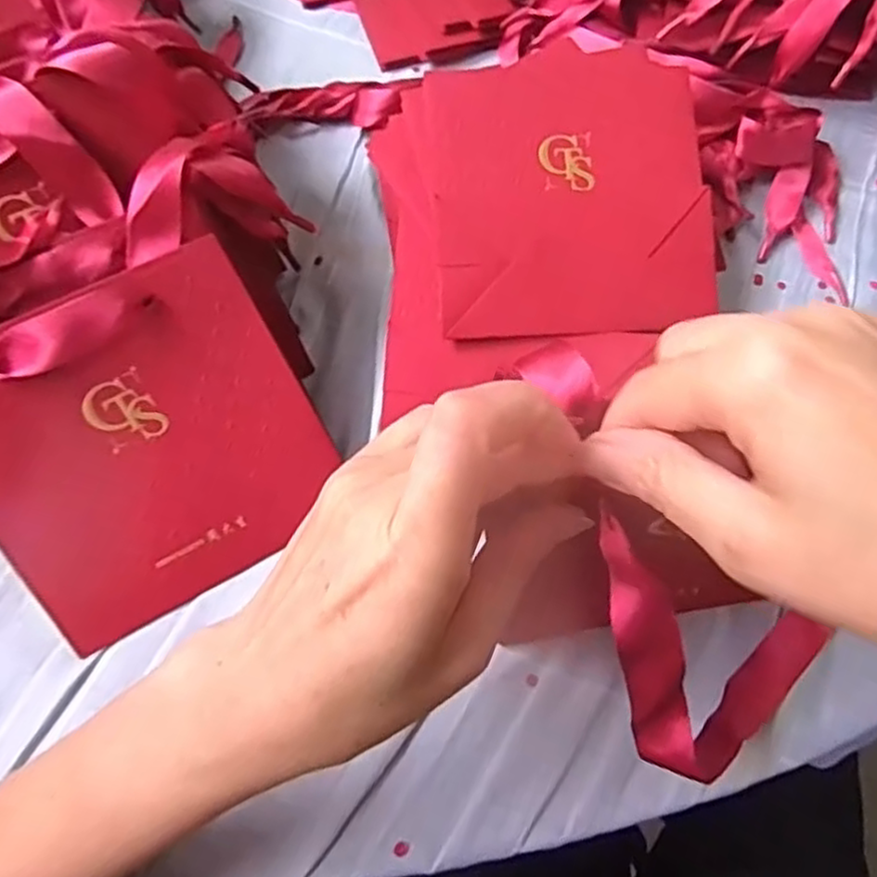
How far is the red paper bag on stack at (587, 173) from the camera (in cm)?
36.1
